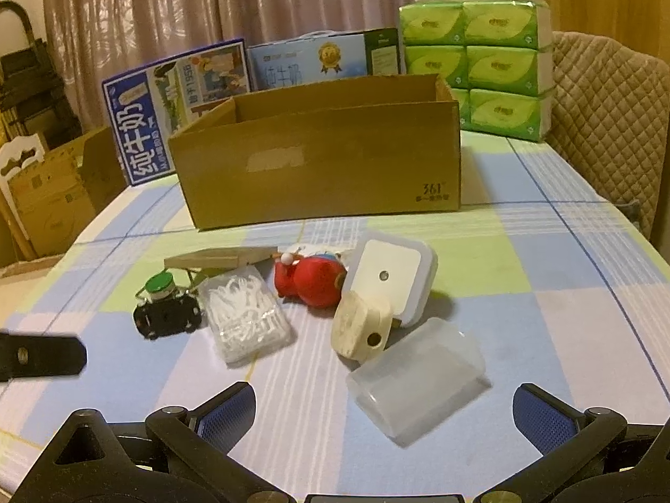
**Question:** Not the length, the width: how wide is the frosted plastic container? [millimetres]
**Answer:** The frosted plastic container is roughly 57 mm across.

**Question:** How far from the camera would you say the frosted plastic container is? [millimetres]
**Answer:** From the viewpoint of this photo, the frosted plastic container is 235 mm away.

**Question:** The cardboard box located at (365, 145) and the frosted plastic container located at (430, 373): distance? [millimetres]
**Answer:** From the cardboard box located at (365, 145) to the frosted plastic container located at (430, 373) it is 262 mm.

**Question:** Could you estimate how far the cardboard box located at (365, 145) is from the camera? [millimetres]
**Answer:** The distance from the camera to the cardboard box located at (365, 145) comes out to 395 mm.

